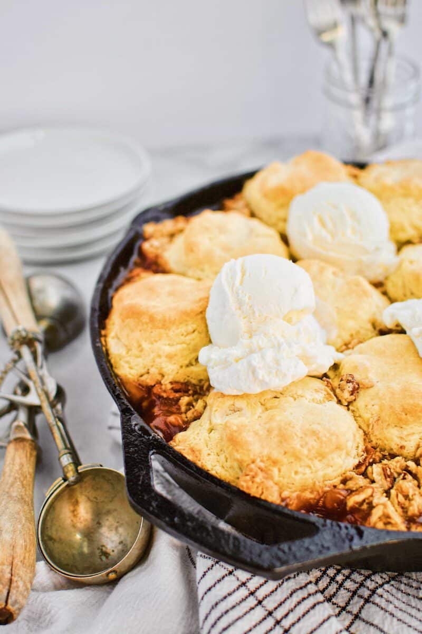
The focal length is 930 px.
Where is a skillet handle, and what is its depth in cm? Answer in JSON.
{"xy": [239, 506], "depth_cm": 37.1}
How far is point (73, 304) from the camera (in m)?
0.545
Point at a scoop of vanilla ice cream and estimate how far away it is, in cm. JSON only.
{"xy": [262, 327], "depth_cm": 40.5}
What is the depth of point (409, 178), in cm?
49.5
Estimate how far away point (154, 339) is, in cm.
42.8
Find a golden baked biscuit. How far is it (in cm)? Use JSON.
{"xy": [274, 439], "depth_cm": 38.4}
